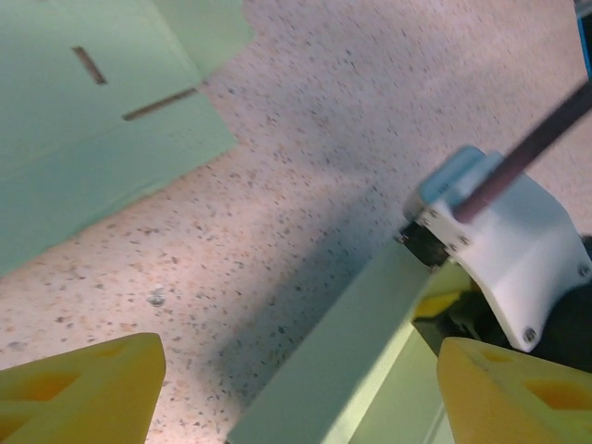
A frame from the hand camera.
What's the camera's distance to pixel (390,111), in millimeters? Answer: Around 289 millimeters.
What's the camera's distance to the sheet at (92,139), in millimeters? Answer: Around 169 millimeters.
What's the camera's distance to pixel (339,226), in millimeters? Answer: Around 243 millimeters.
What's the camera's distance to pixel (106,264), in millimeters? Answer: Around 165 millimeters.
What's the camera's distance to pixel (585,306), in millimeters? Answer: Around 140 millimeters.
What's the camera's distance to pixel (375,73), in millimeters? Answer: Around 285 millimeters.
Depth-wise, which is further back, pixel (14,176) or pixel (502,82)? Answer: Pixel (502,82).
